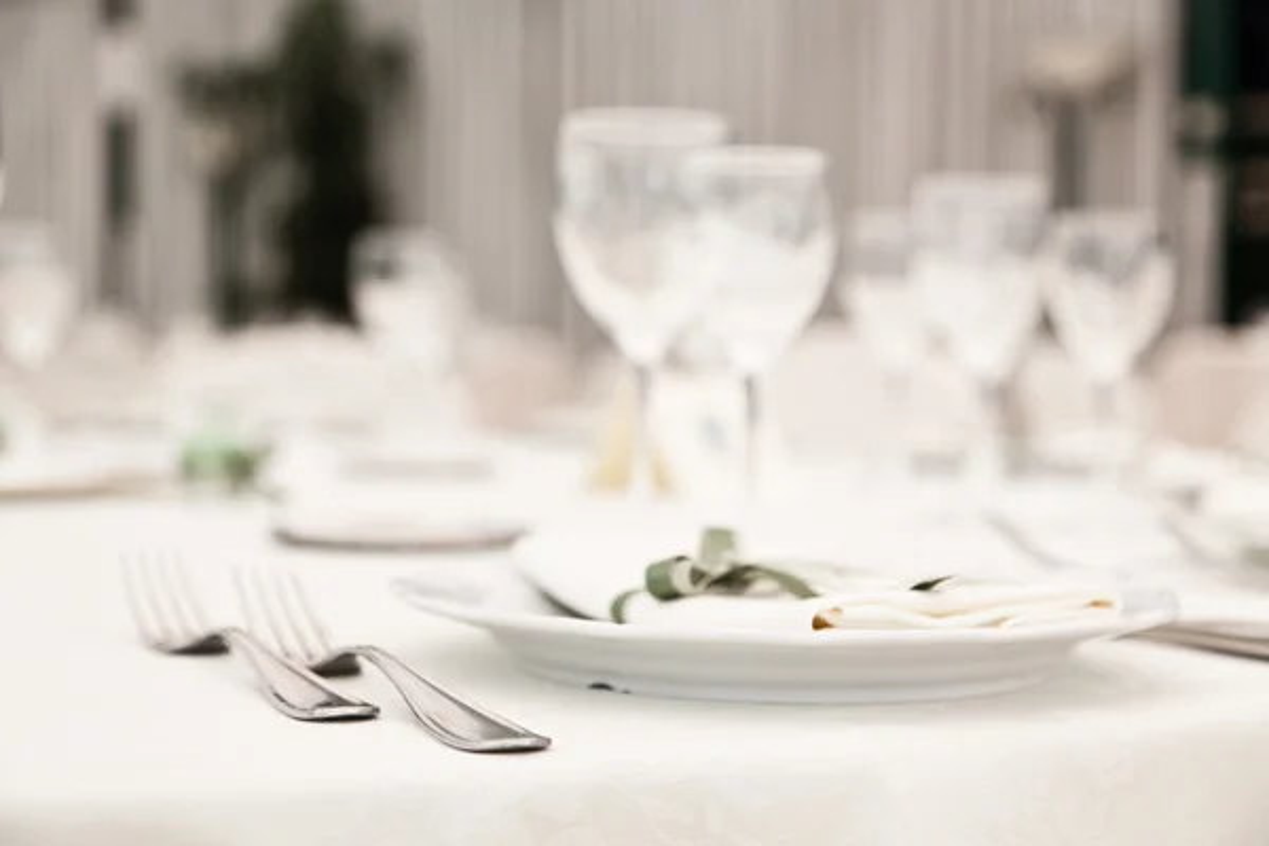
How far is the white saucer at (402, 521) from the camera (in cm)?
172.1
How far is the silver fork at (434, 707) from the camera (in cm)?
121.6
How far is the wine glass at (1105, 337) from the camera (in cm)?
194.3
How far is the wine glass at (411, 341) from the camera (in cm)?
239.1
